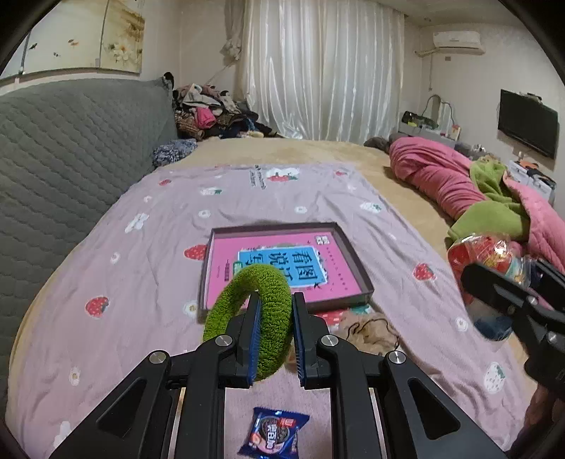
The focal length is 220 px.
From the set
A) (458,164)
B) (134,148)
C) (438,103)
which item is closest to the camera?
(458,164)

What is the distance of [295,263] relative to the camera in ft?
1.48

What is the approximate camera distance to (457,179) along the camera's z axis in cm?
61.7

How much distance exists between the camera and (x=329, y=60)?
6.174 ft

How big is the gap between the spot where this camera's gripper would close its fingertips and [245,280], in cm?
2.4

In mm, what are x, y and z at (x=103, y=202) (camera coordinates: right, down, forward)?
(-681, -155, 633)

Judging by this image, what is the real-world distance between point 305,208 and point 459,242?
52.1cm

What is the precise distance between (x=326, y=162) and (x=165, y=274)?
36.93 inches

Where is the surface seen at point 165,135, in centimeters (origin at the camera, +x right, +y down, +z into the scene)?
(-77.6, -72.3, 120.9)

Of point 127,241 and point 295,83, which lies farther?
point 295,83

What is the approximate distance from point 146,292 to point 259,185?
1.709ft

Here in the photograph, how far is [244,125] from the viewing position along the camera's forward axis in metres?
1.75

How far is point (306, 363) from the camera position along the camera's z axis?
0.07 m

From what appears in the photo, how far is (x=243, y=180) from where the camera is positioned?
30.61 inches

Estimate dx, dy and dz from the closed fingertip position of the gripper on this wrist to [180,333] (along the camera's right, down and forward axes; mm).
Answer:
(-159, 113, 175)

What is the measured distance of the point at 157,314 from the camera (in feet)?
1.07

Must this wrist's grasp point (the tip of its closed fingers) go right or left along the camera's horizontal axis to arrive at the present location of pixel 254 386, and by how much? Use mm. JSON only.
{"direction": "left", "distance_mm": 33}

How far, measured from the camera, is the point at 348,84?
210.0 cm

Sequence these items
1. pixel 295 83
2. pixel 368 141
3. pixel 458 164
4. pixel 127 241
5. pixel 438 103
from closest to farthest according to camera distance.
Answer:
1. pixel 127 241
2. pixel 458 164
3. pixel 368 141
4. pixel 295 83
5. pixel 438 103

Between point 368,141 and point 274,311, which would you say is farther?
point 368,141

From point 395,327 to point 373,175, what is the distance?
823 millimetres

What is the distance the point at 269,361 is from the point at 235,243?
0.41 metres

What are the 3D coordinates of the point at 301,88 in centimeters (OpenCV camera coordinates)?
(25.9, -177.3, 205.7)

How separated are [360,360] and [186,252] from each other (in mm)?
464

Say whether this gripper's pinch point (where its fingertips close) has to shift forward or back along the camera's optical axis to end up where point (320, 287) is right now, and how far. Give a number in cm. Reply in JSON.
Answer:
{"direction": "forward", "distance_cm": 27.1}

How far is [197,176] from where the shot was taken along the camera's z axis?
2.643ft
